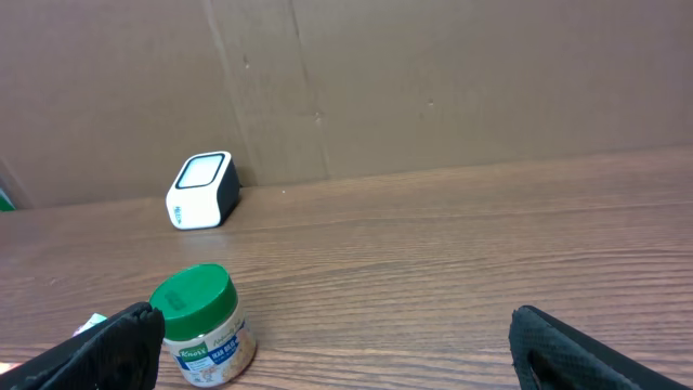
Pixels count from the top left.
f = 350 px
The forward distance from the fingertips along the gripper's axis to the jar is 13 cm.
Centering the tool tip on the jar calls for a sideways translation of 11 cm left.
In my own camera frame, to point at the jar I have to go down.
